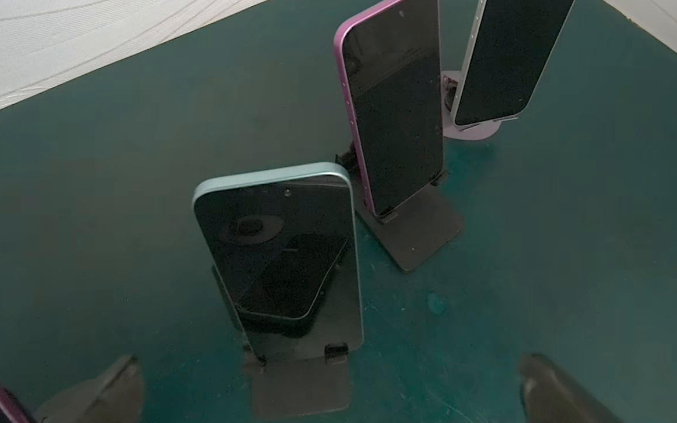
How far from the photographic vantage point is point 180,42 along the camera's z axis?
17.07 inches

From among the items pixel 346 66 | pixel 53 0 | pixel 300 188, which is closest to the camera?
pixel 300 188

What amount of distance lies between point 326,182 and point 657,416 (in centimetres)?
28.9

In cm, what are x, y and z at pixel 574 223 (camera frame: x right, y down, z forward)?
(20.2, 0.7, 34.4)

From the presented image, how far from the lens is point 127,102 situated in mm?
401

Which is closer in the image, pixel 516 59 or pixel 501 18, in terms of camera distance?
pixel 501 18

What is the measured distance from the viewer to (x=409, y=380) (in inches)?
11.78

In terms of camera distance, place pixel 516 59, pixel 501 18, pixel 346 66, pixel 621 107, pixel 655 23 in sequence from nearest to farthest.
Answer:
pixel 346 66
pixel 501 18
pixel 516 59
pixel 621 107
pixel 655 23

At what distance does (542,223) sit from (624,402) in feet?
0.416

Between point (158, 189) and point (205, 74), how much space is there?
0.441 ft

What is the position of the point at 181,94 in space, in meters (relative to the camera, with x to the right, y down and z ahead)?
(-0.169, -0.119, 0.404)

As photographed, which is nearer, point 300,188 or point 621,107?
point 300,188

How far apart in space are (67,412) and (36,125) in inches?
16.73

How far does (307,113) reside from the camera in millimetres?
394

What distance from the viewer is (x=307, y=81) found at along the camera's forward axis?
16.15 inches

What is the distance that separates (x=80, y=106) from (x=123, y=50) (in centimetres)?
8.2

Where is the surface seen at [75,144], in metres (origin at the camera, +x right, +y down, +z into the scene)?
(-0.265, -0.064, 0.380)

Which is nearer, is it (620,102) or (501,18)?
(501,18)

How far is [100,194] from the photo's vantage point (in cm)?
35.9

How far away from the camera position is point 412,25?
21.6 cm

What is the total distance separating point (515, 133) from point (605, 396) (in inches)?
8.26

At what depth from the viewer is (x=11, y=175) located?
0.365 m

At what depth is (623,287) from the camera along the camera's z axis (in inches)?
12.71
